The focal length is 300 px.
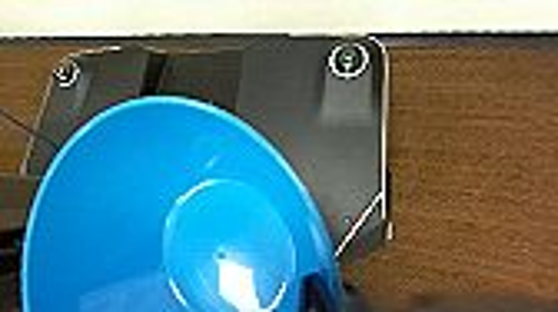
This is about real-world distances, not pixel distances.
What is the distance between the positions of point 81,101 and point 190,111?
21.52 inches

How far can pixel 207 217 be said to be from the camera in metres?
0.189

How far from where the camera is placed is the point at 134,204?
0.186 metres

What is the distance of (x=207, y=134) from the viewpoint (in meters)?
0.163

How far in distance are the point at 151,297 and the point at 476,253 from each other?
0.650 meters

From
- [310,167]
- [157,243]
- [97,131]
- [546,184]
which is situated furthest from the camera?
[546,184]

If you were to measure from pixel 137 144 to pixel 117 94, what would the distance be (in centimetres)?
45.0

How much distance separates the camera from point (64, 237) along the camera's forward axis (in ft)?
0.546

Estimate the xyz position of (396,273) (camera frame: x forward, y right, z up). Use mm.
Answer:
(638, 252, -251)

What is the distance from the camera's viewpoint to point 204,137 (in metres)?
0.166

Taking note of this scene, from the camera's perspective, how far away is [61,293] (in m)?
0.165

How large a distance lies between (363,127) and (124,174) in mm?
328

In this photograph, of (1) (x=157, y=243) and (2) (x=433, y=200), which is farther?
(2) (x=433, y=200)

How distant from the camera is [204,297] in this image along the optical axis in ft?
0.612

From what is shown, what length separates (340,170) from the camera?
1.367 ft

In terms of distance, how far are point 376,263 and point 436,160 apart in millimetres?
259

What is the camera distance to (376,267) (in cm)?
64.8

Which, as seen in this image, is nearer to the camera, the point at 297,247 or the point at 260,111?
the point at 297,247

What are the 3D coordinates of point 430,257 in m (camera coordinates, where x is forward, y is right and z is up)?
(0.628, 0.318, -0.213)

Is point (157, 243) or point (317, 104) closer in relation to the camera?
point (157, 243)

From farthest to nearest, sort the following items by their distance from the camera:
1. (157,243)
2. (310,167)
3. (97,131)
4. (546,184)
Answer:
1. (546,184)
2. (310,167)
3. (157,243)
4. (97,131)

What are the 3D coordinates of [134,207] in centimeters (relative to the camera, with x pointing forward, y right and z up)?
(18.7, -8.9, -3.2)

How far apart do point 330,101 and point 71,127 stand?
18.92 inches
